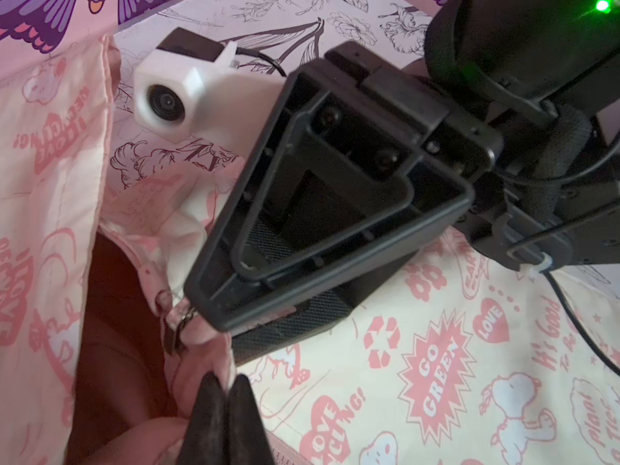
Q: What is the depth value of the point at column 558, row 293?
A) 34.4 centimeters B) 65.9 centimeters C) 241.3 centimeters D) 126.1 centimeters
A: A) 34.4 centimeters
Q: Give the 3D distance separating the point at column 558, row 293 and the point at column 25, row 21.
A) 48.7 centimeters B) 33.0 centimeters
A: A) 48.7 centimeters
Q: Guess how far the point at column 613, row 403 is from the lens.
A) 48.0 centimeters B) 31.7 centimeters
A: B) 31.7 centimeters
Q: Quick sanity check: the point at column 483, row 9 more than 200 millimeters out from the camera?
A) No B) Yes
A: A) No
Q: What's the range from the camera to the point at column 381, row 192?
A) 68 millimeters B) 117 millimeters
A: B) 117 millimeters
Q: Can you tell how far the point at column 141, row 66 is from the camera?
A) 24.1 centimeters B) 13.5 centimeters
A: B) 13.5 centimeters
